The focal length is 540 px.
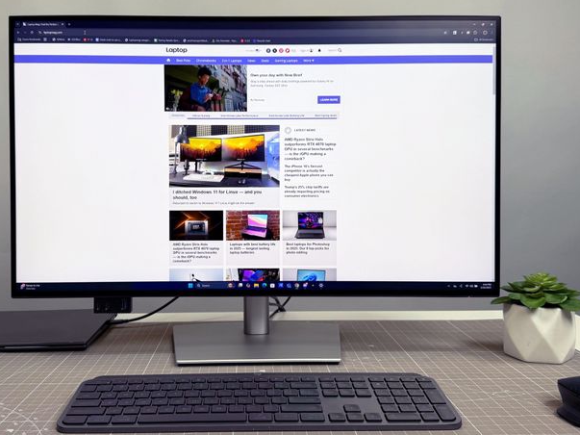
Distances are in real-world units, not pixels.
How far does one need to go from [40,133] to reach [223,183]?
11.7 inches

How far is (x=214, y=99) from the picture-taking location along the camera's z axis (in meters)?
0.85

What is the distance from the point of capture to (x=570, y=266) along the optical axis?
5.35 ft

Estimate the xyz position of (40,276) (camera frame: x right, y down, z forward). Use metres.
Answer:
(-0.40, 0.09, 0.83)

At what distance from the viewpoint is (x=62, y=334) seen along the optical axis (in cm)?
91

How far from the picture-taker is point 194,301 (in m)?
1.57

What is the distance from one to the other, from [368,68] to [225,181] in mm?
290

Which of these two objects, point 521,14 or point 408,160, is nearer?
point 408,160

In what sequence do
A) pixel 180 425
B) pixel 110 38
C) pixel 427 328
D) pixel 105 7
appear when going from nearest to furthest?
pixel 180 425, pixel 110 38, pixel 427 328, pixel 105 7

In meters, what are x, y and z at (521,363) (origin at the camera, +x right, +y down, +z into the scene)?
(0.35, 0.22, 0.85)

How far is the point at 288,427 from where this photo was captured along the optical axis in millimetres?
608

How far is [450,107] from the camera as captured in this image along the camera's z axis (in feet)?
2.87

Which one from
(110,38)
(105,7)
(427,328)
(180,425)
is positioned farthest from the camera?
(105,7)

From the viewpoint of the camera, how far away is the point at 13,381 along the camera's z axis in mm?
735

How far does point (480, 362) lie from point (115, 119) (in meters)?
0.68

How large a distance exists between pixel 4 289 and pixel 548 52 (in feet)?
5.58

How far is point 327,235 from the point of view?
0.87m

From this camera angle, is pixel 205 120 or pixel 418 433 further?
pixel 205 120

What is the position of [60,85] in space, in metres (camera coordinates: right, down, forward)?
(-0.36, -0.21, 0.82)

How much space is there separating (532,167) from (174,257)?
3.86 ft

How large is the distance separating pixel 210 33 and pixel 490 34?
1.45 feet

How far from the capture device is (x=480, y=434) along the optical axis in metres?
0.61
